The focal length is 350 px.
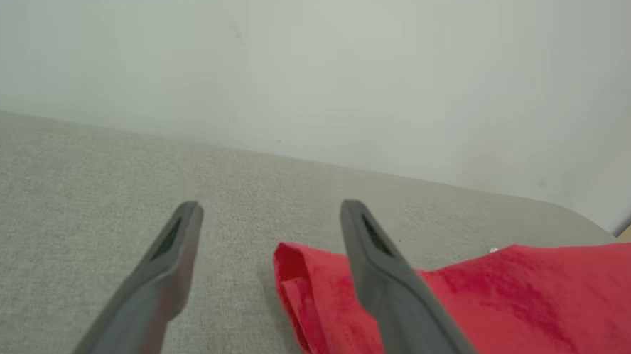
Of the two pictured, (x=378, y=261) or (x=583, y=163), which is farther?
(x=583, y=163)

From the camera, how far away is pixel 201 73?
52.4cm

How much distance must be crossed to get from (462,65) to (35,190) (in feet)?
2.338

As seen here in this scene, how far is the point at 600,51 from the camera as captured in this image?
0.798 meters

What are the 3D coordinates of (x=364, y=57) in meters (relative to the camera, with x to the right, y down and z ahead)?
(0.085, -0.207, 0.613)

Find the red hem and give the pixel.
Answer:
[518,309]

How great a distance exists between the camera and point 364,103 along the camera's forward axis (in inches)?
26.45

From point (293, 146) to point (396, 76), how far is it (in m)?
0.229

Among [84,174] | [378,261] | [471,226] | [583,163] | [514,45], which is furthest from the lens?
[583,163]

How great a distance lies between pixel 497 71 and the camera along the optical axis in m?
0.733

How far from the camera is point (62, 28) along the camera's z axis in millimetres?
415

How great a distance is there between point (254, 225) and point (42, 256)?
0.127 metres

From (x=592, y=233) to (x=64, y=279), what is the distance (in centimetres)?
61.5

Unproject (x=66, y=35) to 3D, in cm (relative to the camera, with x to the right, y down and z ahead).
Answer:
(-34.2, -19.6, 42.2)

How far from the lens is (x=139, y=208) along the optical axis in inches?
8.41

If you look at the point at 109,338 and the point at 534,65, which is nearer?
the point at 109,338

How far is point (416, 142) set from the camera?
30.56 inches

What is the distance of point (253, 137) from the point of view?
2.056 feet
